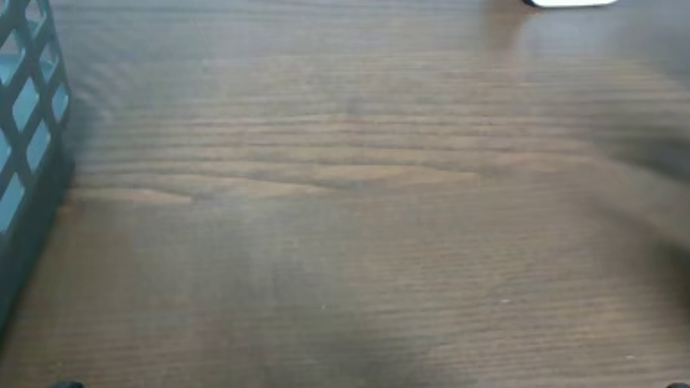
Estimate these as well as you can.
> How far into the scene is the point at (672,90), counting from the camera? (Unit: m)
0.388 m.
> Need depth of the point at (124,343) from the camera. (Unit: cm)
25.1 cm.
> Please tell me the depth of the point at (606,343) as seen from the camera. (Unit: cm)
25.1 cm.
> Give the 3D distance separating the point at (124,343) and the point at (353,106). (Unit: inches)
7.8 in.
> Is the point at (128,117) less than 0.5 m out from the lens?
Yes.
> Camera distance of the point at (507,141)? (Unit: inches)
13.7 in.
